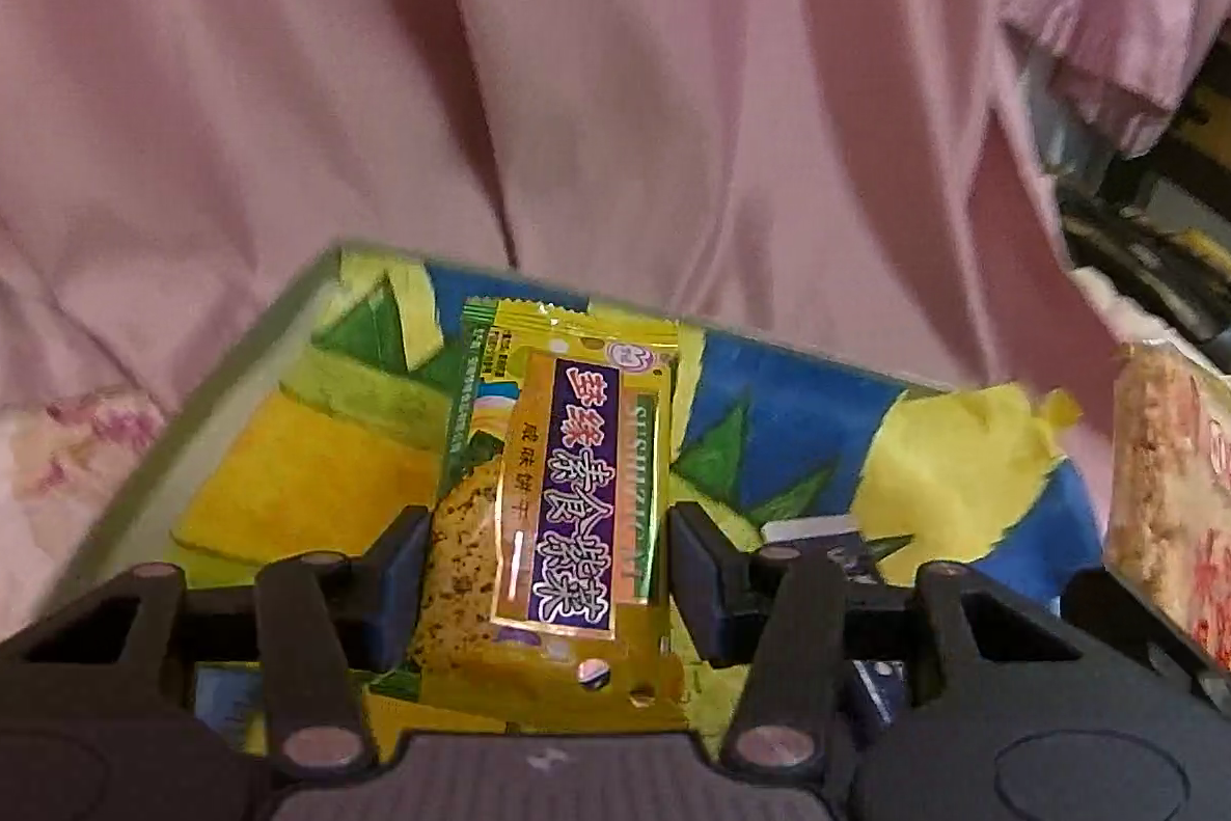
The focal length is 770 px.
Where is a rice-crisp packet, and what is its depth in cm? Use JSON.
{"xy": [542, 621], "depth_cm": 12.5}
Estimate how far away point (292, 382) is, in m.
0.314
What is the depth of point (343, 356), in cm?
33.3
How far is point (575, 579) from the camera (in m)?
0.130
